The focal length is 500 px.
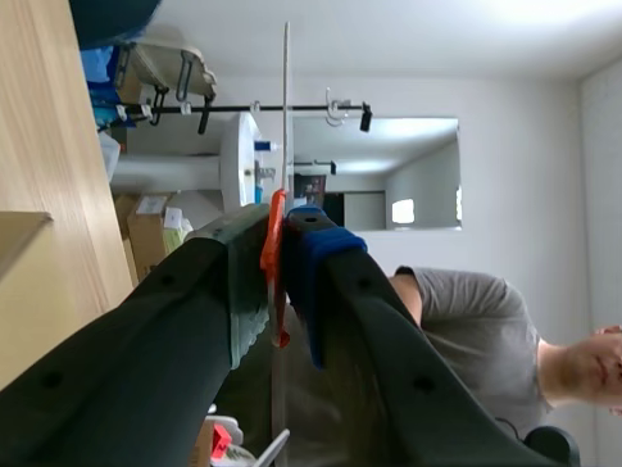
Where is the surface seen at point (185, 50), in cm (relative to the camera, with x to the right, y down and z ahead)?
(-46.9, -68.4, 185.4)

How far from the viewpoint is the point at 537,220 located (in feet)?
8.178

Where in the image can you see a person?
[512, 338]

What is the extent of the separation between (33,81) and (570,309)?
2652mm

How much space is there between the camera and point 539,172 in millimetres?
2488

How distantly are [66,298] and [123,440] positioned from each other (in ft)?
0.526

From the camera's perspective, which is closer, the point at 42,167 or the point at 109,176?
the point at 42,167

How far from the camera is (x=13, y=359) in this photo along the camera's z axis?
0.170 metres

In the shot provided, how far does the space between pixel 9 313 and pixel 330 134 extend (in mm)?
2477

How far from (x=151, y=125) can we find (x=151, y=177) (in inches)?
11.13

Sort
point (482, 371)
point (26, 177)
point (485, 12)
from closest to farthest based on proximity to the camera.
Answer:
point (26, 177) → point (482, 371) → point (485, 12)

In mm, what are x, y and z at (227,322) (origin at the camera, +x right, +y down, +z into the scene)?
(-16, 17, 97)

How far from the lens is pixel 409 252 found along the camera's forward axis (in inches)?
98.90

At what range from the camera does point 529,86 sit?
247.7 cm

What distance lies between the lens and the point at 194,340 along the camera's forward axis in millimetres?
84

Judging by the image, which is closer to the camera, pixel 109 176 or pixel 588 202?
pixel 109 176

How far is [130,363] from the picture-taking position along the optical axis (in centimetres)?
6.7

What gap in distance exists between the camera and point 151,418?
72mm

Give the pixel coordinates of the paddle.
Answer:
(287,96)
